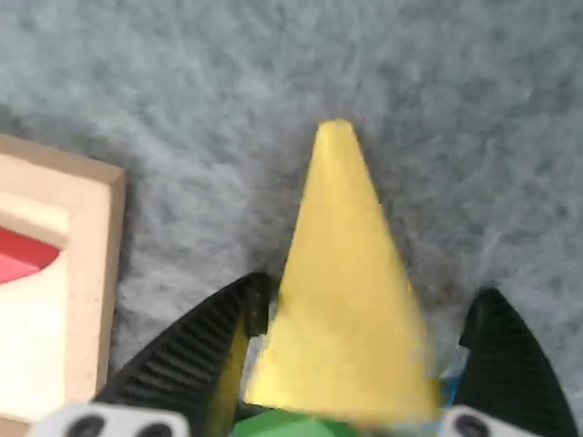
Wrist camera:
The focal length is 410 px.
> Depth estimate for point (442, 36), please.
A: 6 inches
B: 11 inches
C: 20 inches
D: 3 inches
D
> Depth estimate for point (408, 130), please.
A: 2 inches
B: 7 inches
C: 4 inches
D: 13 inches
C
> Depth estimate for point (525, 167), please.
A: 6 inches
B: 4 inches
B
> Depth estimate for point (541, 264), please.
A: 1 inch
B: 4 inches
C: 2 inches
B
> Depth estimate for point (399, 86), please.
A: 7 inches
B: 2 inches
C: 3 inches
C
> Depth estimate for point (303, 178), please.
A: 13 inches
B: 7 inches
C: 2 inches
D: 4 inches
D
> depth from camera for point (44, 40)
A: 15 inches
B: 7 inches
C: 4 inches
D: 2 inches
C
